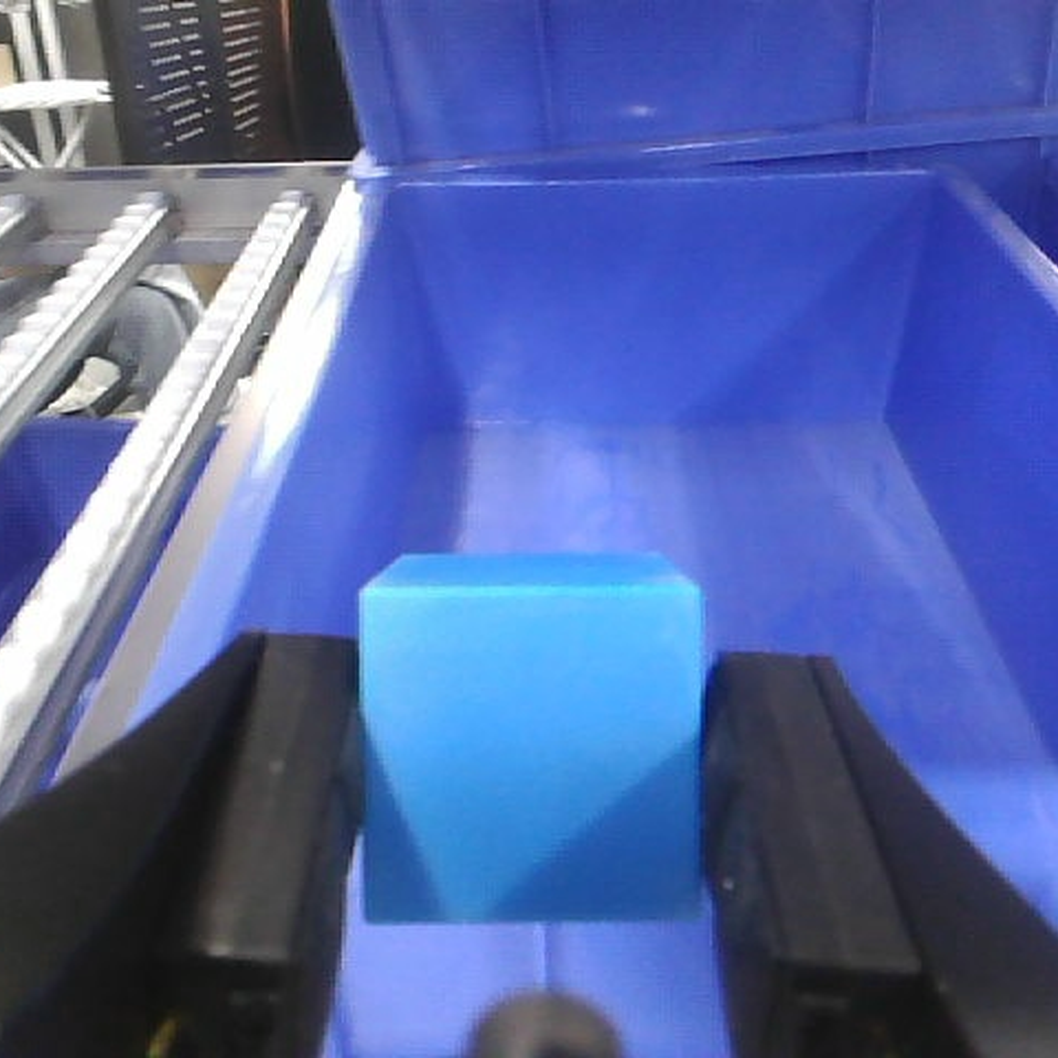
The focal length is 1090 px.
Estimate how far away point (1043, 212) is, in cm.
65.3
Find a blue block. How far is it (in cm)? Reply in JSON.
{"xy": [530, 682], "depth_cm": 10.7}
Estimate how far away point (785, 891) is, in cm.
8.0
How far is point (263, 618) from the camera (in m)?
0.363
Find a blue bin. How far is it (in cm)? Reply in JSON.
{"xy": [825, 386], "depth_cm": 70.1}
